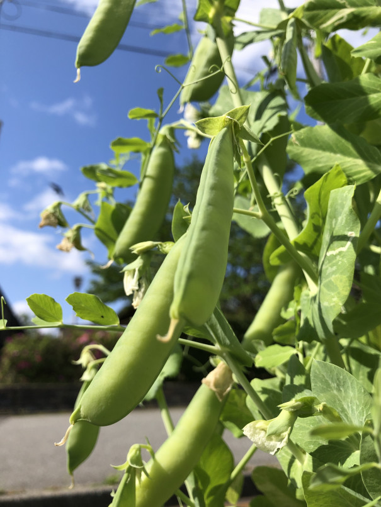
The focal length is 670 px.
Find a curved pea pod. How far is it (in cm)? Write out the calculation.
Position in the image: (206, 236)
Edges: (191, 323), (229, 123)
Apparent span = sqrt((229 - 191)^2 + (323 - 123)^2) = 204 px
Physical span ≈ 6.9 cm
Depth = focal length * physical span / apparent span = 670 * 6.9 / 204 = 22.7 cm
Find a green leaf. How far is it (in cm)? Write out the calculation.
Position in the image: (335, 260)
Edges: (323, 338), (348, 185)
Apparent span = sqrt((348 - 323)^2 + (338 - 185)^2) = 155 px
Physical span ≈ 6.8 cm
Depth = focal length * physical span / apparent span = 670 * 6.8 / 155 = 29.4 cm
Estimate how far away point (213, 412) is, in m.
0.356
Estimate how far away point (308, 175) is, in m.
0.357
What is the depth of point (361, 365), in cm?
37.0
